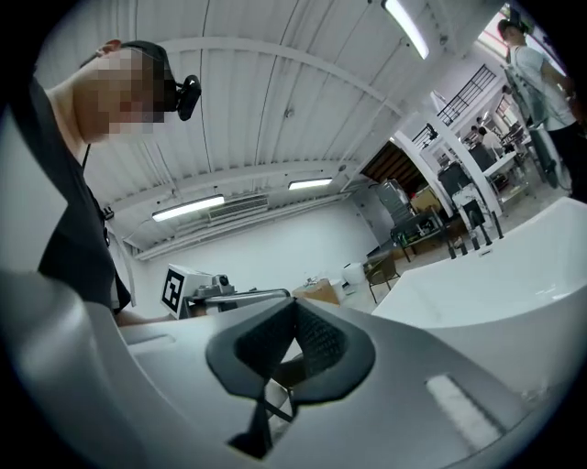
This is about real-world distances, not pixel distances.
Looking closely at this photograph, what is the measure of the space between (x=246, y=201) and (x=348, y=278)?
313.8cm

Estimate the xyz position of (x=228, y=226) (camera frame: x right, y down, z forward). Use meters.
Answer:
(-1.416, -0.115, 2.735)

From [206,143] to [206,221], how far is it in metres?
1.566

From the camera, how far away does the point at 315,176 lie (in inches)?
127.74

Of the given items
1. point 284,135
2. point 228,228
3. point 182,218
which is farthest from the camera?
point 228,228

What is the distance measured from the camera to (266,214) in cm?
311.2

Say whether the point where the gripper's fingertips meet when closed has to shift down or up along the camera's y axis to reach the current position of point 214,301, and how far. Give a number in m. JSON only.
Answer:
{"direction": "down", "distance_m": 0.028}

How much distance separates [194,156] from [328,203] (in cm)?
381.7

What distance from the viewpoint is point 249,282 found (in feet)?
9.226

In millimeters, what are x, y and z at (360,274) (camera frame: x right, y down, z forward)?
(1689, 1106, 3346)

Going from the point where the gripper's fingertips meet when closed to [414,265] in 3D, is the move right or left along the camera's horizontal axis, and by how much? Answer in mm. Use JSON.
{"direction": "right", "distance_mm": 2365}

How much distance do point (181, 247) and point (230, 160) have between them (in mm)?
2149

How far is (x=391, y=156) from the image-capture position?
3.235m

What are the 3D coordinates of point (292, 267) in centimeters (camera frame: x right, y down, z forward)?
(-9.8, 85.0, 321.7)

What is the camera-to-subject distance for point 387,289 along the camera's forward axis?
216.1cm

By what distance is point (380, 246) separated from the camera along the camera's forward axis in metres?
4.333

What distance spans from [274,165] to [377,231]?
159.88 inches

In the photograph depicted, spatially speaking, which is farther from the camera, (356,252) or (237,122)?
(356,252)

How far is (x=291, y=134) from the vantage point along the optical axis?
74.13 inches

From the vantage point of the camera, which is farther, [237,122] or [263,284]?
[263,284]

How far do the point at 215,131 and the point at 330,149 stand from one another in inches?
86.78

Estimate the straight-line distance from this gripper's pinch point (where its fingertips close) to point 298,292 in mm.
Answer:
2805

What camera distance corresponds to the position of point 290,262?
10.684 feet

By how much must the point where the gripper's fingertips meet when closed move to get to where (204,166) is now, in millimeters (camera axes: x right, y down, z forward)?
(-1280, -985, 1531)

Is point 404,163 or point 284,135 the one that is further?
point 404,163

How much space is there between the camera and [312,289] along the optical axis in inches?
99.42

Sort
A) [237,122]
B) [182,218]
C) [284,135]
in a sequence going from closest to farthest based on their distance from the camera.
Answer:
[237,122]
[284,135]
[182,218]
